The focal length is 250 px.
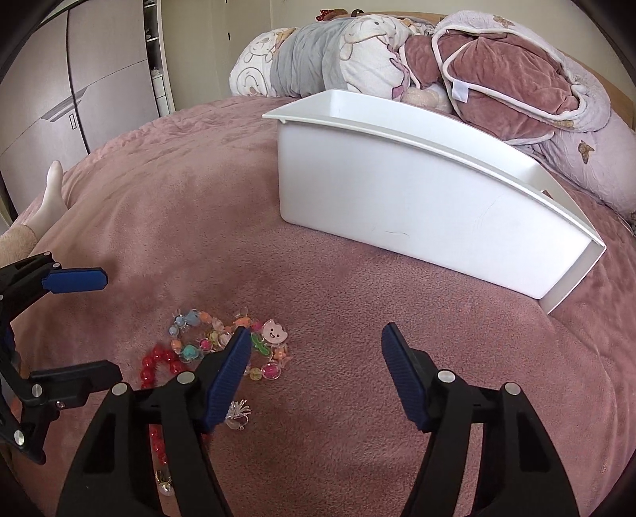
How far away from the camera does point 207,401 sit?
65 mm

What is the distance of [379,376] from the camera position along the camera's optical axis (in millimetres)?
131

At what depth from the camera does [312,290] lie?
173 millimetres

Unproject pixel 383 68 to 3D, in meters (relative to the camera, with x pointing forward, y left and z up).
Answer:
(0.443, -0.163, 0.485)

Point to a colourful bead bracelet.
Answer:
(207,334)

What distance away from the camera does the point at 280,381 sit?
13.1 centimetres

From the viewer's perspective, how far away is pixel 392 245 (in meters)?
0.19

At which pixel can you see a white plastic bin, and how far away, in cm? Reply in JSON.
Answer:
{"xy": [417, 207], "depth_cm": 15.6}

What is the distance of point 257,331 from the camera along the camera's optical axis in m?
0.15

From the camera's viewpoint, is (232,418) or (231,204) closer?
(232,418)

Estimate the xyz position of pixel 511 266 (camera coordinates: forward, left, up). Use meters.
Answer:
(0.159, -0.164, -0.001)

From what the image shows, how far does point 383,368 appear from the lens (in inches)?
5.27

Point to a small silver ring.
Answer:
(237, 414)

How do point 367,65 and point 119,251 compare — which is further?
point 367,65

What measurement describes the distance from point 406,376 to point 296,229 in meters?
0.16

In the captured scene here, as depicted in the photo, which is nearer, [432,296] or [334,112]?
[432,296]

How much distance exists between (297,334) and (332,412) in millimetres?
55

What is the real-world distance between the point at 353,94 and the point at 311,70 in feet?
2.15

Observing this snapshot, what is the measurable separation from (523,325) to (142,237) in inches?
13.23

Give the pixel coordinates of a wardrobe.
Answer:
(80, 88)

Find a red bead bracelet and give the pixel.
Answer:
(154, 361)

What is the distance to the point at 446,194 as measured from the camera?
0.460 feet
